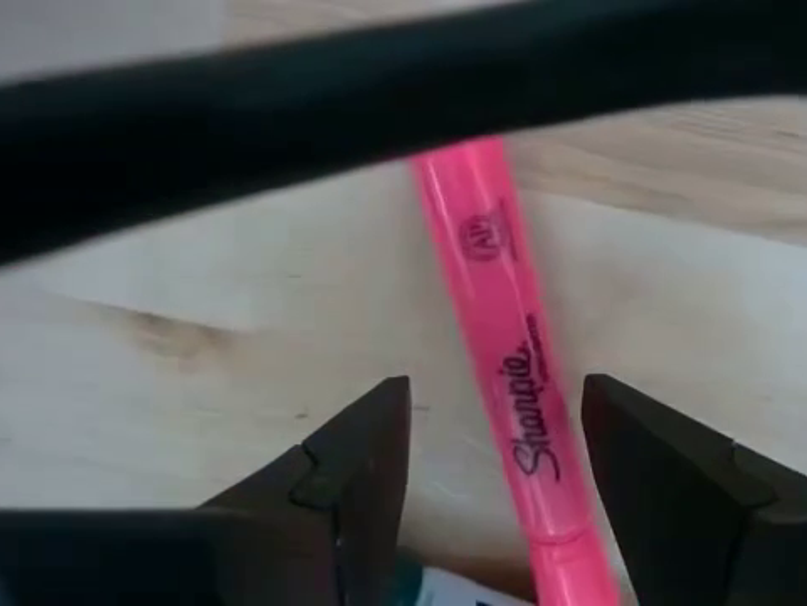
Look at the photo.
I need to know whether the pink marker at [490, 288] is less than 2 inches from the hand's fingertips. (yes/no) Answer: yes
